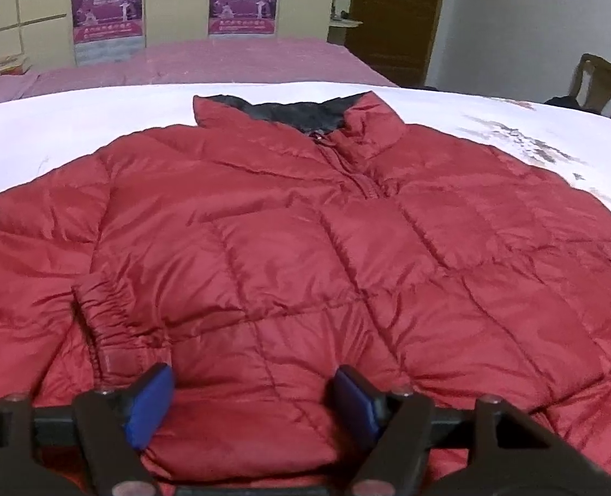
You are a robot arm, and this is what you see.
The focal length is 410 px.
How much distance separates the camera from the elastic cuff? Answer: 0.153 m
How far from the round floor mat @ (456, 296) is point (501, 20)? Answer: round floor mat not visible
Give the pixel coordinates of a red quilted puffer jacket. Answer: (292, 259)
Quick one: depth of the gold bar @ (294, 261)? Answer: not found
